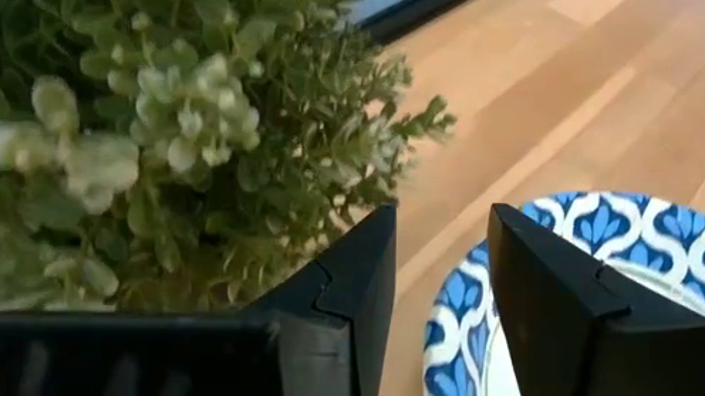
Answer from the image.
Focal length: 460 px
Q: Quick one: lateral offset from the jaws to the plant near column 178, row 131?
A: Approximately 0.05 m to the left.
